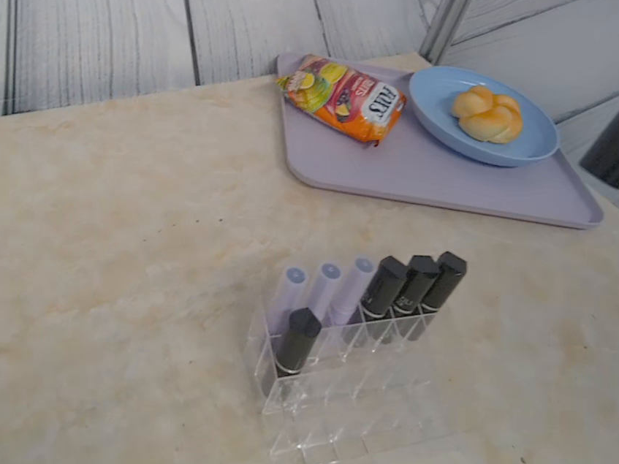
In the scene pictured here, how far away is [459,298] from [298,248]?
15.2 cm

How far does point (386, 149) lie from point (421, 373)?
0.272m

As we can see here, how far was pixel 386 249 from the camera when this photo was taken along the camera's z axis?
0.497 metres

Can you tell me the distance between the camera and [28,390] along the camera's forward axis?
29.6 centimetres

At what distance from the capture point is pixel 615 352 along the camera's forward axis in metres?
0.509

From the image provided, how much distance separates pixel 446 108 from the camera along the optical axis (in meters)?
0.700

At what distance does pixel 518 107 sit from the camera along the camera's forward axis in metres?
0.701

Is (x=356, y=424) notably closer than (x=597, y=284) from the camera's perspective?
Yes

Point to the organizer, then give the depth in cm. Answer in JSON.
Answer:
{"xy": [331, 425], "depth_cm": 35.6}

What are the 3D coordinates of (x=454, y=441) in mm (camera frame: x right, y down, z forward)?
(99, 142, 387)

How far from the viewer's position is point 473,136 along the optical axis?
26.35 inches

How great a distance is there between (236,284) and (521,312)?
0.269 meters

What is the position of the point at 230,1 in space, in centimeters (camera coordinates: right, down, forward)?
(-9.8, -26.2, 58.4)

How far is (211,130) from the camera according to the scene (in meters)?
0.538

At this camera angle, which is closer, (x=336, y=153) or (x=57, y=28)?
(x=57, y=28)

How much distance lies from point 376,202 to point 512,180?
19.5 centimetres

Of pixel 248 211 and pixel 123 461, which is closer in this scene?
pixel 123 461

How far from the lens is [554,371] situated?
46.8 cm
